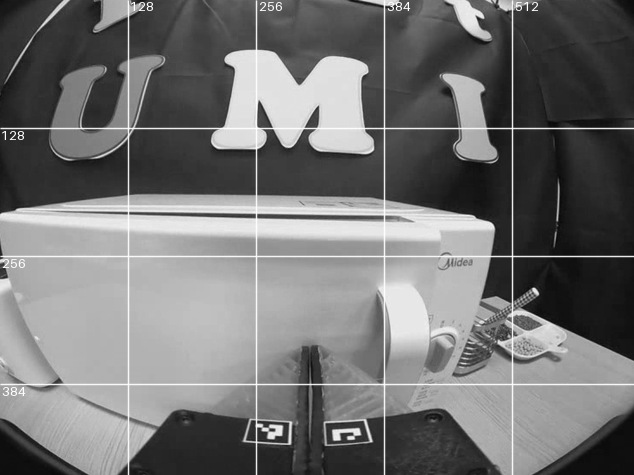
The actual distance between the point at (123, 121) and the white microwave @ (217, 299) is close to 571 mm.
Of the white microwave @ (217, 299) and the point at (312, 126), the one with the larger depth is the point at (312, 126).
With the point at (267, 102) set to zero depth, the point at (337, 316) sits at -368 mm.
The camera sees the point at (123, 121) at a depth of 434 mm.
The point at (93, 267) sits 117 mm from the camera.
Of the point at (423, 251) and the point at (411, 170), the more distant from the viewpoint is the point at (411, 170).
